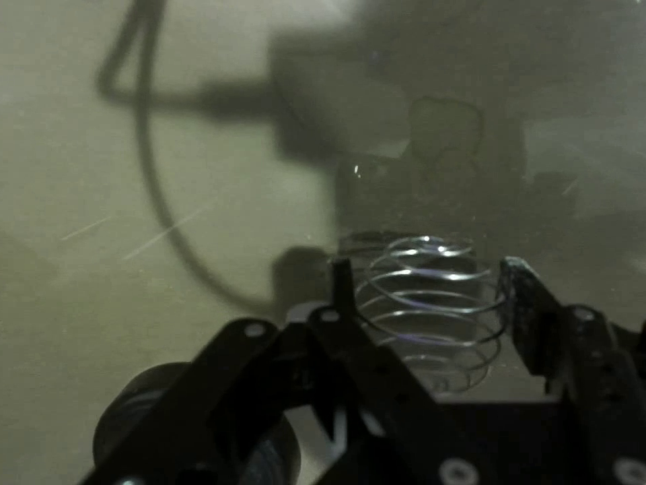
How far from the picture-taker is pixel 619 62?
15.4 centimetres

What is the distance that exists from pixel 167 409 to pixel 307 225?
0.111 m

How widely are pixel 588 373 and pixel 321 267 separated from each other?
4.67 inches

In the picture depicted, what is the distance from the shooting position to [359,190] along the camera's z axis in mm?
185

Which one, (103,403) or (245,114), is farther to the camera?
(103,403)

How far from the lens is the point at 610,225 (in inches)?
6.76

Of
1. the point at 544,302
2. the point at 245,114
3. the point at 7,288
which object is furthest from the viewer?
the point at 7,288

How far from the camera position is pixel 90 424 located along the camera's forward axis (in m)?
0.254

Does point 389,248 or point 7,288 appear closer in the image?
point 389,248

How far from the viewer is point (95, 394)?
247 mm

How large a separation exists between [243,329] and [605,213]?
13.3 cm

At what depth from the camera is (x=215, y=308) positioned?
21.6 centimetres

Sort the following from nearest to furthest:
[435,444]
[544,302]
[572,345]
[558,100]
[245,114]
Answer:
[435,444]
[572,345]
[544,302]
[558,100]
[245,114]

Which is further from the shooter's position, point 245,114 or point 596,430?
point 245,114

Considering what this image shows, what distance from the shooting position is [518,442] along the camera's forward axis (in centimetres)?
8.5

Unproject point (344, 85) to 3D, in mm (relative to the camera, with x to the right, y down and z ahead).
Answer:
(8, -55, 173)

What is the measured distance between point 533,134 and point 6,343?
25.4 centimetres

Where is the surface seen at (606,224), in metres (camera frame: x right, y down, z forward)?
(0.101, -0.006, 0.172)

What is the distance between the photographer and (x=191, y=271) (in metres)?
0.212

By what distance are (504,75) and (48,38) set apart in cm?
16.5

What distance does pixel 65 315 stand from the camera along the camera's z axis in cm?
23.3

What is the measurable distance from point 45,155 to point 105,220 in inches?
1.36

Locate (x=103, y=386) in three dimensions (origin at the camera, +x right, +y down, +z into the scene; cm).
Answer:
(-10.6, 7.0, 24.4)
